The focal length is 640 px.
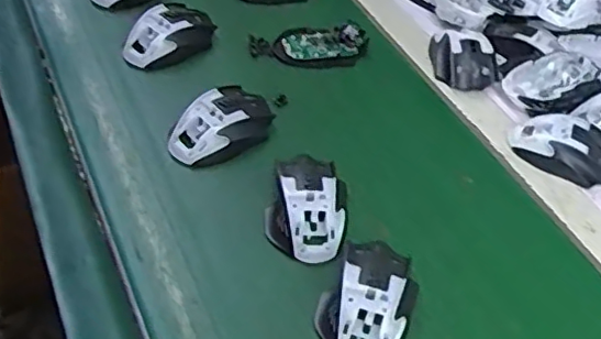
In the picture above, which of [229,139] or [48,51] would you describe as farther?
[48,51]

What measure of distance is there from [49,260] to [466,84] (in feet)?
1.612

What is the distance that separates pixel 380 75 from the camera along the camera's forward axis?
76.7cm

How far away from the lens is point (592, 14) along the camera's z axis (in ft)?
2.649

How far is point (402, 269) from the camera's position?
564mm

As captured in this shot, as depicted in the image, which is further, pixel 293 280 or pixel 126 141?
pixel 126 141

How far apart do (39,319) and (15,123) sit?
0.374 meters

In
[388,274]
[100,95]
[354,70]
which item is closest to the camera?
[388,274]

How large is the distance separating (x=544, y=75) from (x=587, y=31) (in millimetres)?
107

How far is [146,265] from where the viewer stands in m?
0.562

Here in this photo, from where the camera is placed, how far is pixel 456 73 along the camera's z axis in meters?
0.748

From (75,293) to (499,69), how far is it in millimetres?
541

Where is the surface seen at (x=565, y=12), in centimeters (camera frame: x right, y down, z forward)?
(32.8, -19.4, 78.4)

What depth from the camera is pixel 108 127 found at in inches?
25.81

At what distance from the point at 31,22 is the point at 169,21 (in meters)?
0.186

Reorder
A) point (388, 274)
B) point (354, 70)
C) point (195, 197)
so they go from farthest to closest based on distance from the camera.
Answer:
point (354, 70) > point (195, 197) > point (388, 274)

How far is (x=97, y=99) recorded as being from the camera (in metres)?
0.684

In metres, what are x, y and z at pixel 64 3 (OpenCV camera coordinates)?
(-0.302, -0.211, 0.805)

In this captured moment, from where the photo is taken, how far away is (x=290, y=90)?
2.376 feet

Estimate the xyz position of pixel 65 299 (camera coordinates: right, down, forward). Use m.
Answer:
(-0.187, 0.104, 0.507)

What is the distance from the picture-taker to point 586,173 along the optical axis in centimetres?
67.4

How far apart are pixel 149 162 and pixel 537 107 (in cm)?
43.9

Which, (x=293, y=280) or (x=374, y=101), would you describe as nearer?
(x=293, y=280)
